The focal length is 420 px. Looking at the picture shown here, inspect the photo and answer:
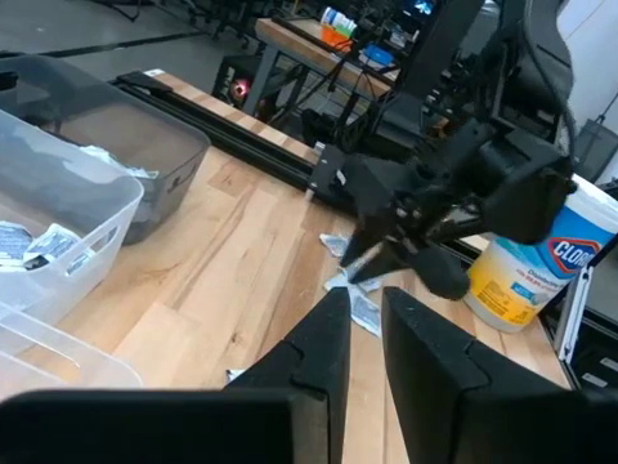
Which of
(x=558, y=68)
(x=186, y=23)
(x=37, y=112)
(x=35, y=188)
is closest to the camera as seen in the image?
(x=558, y=68)

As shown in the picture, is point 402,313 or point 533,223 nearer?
point 402,313

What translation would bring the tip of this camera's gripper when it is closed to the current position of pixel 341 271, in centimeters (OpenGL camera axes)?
(2.4, -2.7, -39.3)

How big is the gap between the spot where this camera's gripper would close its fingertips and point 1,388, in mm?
256

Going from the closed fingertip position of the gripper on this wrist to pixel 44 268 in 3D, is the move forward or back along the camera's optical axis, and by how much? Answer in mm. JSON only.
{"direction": "forward", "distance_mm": 124}

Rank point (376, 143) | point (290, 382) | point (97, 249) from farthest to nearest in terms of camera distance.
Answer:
1. point (376, 143)
2. point (97, 249)
3. point (290, 382)

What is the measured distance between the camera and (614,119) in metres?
3.49

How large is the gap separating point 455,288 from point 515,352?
24.2cm

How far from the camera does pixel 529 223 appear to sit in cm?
31.4

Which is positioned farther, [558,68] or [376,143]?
[376,143]

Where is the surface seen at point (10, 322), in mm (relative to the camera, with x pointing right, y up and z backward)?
(-149, -46, -214)

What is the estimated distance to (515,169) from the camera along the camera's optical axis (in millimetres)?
306

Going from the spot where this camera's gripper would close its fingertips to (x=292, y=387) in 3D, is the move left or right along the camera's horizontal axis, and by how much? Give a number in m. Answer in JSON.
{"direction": "left", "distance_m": 0.018}

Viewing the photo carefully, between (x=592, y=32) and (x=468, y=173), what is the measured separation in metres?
4.03

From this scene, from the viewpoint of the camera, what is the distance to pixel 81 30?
10.382 feet

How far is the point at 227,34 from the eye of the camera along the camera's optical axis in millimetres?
4667

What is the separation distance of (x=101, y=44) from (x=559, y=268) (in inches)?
135.92

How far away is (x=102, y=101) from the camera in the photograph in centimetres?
48.5

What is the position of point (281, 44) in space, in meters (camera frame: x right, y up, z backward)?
(-0.114, 0.787, -1.761)

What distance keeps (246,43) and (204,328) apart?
4.83 meters

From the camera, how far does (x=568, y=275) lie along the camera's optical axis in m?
0.51

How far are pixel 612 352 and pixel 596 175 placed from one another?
3504mm

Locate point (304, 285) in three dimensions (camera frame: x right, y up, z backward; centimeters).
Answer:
(-0.4, -5.8, -45.6)

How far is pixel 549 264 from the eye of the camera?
49.9 centimetres

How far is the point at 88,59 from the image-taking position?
279.8 centimetres

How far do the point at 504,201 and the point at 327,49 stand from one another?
1.72 meters

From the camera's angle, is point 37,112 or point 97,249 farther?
point 37,112
